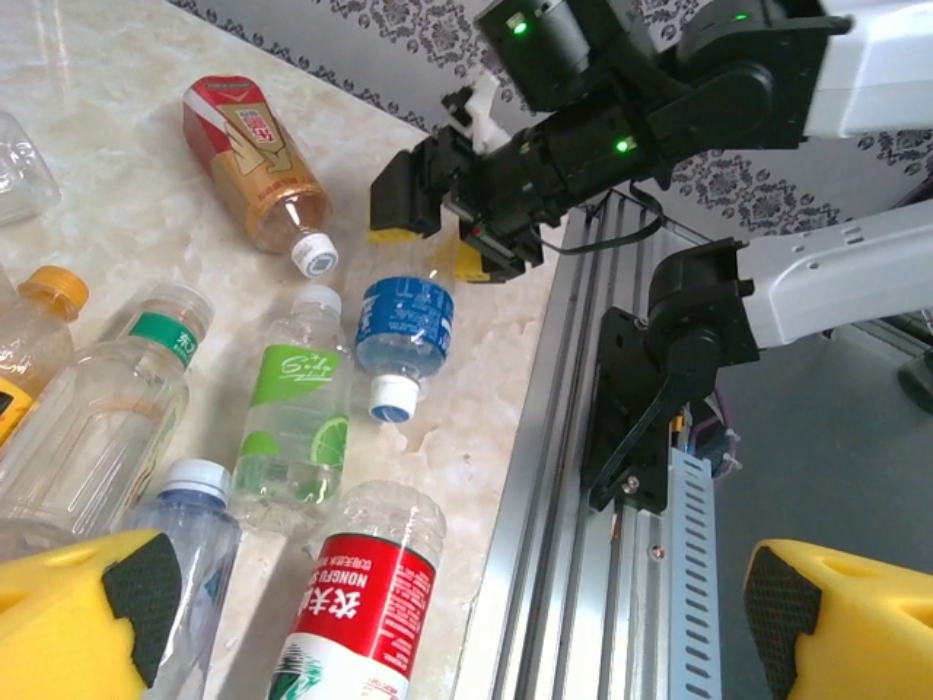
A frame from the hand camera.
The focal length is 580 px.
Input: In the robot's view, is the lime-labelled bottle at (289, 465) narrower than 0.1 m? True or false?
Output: True
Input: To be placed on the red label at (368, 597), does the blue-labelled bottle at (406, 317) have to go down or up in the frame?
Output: down
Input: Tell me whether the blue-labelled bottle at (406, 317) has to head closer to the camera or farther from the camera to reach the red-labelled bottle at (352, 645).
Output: closer
